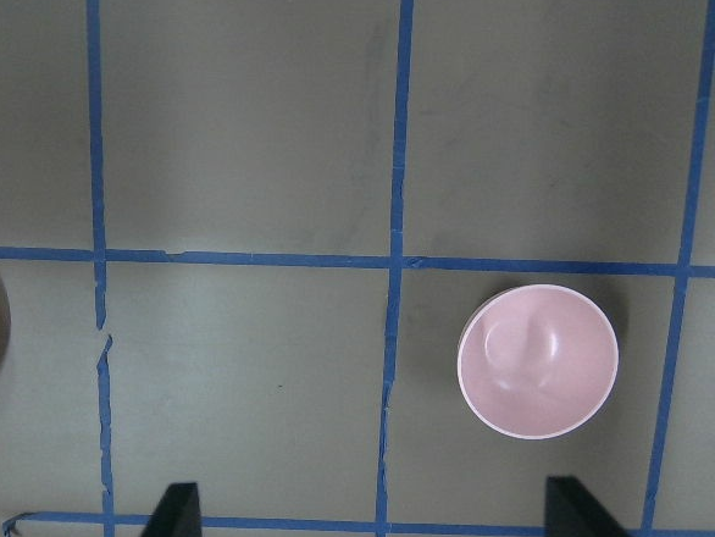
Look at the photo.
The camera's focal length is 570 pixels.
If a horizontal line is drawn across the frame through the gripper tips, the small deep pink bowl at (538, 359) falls above it.
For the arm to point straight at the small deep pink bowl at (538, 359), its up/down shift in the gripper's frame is 1.3in down.
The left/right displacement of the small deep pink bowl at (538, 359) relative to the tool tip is 6.4in right.
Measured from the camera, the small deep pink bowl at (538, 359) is 18.6in away.
